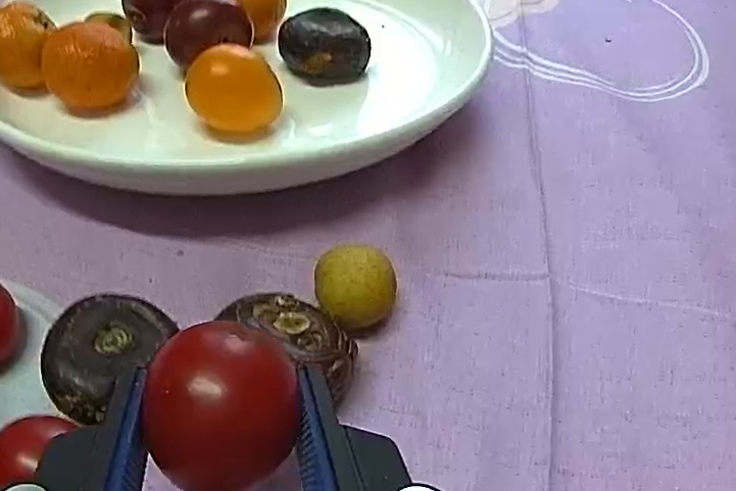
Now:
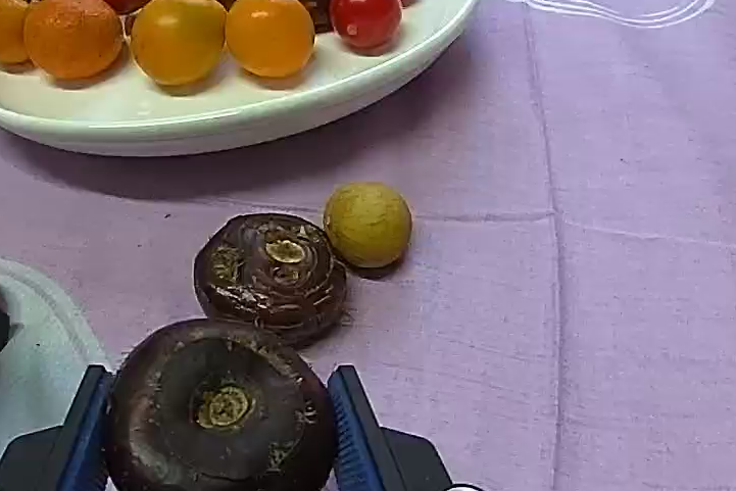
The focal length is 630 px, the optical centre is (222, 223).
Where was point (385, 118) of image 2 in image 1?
[391, 174]
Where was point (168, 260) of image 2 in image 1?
[180, 298]
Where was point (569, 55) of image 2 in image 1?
[566, 124]
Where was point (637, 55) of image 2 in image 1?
[631, 127]
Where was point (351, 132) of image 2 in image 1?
[359, 185]
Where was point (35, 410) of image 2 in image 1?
hidden
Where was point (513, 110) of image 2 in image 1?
[513, 174]
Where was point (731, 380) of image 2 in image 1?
[709, 435]
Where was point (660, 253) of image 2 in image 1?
[647, 316]
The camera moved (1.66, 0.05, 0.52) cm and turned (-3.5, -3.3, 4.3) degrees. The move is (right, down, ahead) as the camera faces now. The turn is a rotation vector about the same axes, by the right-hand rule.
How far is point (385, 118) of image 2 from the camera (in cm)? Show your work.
Match in image 1: (391, 174)
Lens distortion: small
Without the rotation = (391, 174) rotated by (3.5, 3.3, -4.3) degrees = (426, 120)
Shift in x = 426 - 385 = 41 px
Pixels from centre = 426 - 222 = 204 px
Depth = (focal length × move right - pixels from centre × move ahead) / shift = (630 × 1.66 - 204 × 0.52) / 41 = (1045.8 - 106.08) / 41 = 939.72 / 41 = 22.9 cm
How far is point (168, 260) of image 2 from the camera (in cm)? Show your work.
Match in image 1: (180, 298)
Lens distortion: small
Without the rotation = (180, 298) rotated by (3.5, 3.3, -4.3) degrees = (221, 261)
Shift in x = 221 - 168 = 53 px
Pixels from centre = 221 - 222 = -1 px
Depth = (focal length × move right - pixels from centre × move ahead) / shift = (630 × 1.66 - (-1) × 0.52) / 53 = (1045.8 - (-0.52)) / 53 = 1046.32 / 53 = 19.7 cm
